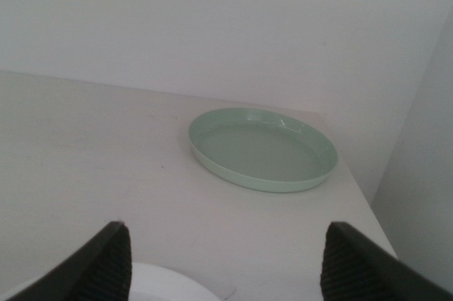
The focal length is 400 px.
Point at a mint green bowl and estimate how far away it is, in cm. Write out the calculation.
Pixel: (263, 148)
Endpoints: (188, 131), (333, 168)
Size in the image = √((333 − 188)² + (168 − 131)²) = 150 px
Physical size ≈ 18.4 cm
Distance from the camera = focal length × physical size ÷ size in the image = 400 × 18.4 ÷ 150 = 49.1 cm
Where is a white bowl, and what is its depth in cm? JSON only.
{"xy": [157, 282], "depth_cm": 29.7}
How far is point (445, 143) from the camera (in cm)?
55.4
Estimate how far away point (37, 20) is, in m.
0.598
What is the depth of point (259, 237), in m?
0.380
